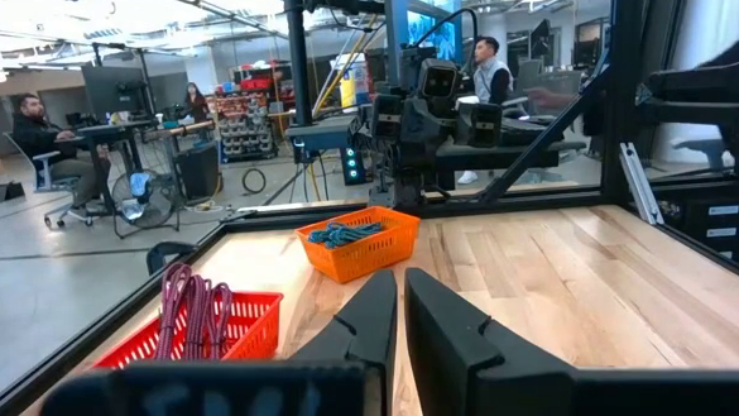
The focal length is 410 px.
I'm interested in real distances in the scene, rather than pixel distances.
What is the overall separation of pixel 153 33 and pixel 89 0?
53.1cm

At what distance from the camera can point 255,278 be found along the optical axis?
19.07 inches

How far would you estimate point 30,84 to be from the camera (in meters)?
3.67

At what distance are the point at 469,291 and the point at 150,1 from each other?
4.11 meters

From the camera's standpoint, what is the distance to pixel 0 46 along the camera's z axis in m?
3.48

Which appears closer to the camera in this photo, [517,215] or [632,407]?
[632,407]

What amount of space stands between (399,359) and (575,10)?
3.33 metres

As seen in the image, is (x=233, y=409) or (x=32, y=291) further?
(x=32, y=291)

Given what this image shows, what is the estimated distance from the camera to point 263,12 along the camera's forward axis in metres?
3.63

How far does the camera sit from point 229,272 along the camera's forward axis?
50.7 centimetres

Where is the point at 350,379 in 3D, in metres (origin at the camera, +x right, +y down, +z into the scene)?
(-0.002, 0.015, 0.035)

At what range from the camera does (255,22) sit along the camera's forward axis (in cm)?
365.1

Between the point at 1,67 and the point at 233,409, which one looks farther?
the point at 1,67

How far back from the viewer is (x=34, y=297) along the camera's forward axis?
6.609 feet

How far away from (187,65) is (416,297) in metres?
4.25

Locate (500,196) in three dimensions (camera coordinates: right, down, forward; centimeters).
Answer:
(19.4, -1.7, 61.2)

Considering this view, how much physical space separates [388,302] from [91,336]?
1.472 feet

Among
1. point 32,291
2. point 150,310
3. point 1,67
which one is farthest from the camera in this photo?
point 1,67

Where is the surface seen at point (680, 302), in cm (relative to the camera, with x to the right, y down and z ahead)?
(26.0, 8.0, 34.5)

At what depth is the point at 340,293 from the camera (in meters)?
0.43

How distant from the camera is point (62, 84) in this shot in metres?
3.71

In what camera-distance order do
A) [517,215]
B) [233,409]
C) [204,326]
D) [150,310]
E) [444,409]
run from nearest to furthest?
[233,409] → [444,409] → [204,326] → [150,310] → [517,215]

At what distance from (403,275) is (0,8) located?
4523 millimetres
